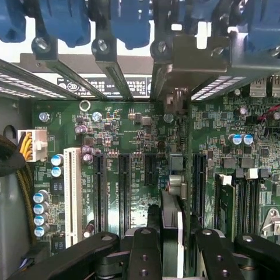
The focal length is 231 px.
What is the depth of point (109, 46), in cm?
7.8
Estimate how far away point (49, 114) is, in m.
0.183
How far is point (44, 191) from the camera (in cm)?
18.5
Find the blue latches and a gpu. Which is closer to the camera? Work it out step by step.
Blue latches: pixel (132, 20), depth ≈ 6.8 cm
Gpu: pixel (171, 219), depth ≈ 12.6 cm
Depths: 6.8 < 12.6
Closer: blue latches
